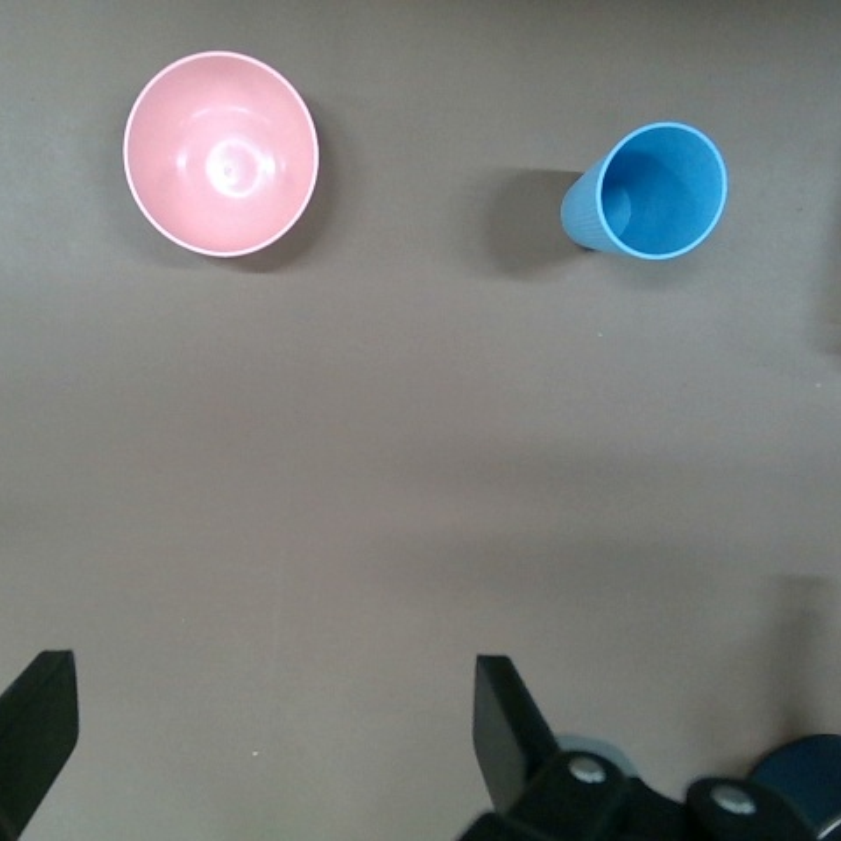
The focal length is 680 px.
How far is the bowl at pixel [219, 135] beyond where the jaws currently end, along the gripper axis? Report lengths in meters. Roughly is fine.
0.37 m.

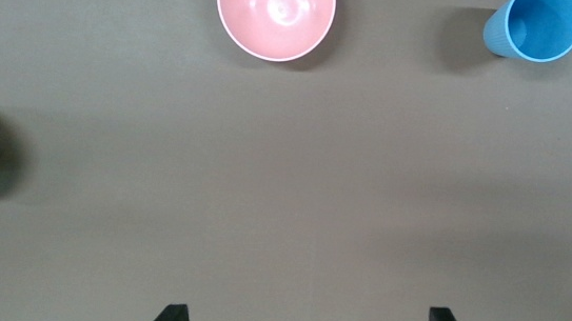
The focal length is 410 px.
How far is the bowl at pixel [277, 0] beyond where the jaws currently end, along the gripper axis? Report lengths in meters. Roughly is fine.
0.37 m.

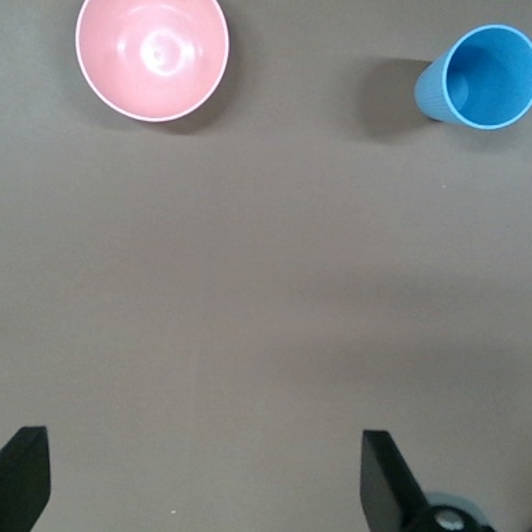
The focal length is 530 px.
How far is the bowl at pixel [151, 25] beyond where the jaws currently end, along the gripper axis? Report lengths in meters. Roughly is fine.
0.37 m.

